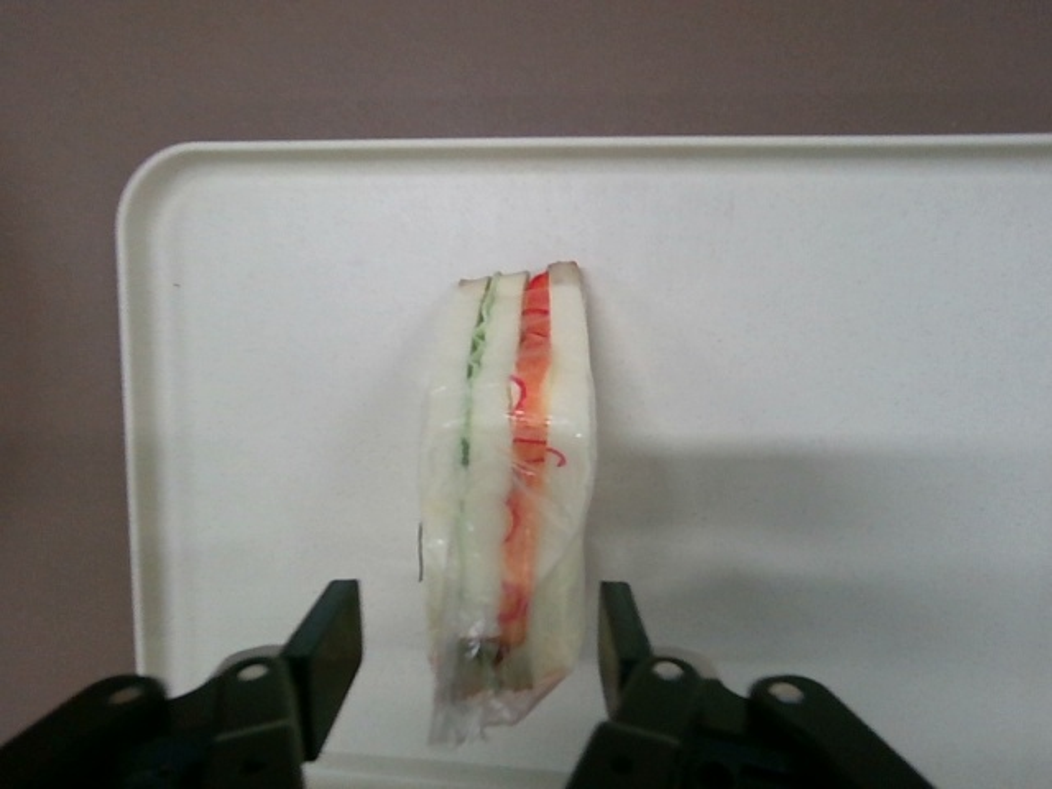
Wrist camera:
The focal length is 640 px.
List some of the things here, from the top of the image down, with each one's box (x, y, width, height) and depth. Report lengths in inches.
- white plastic tray: [118, 138, 934, 649]; 9.2 in
- wrapped sandwich: [421, 263, 174, 480]; 6.6 in

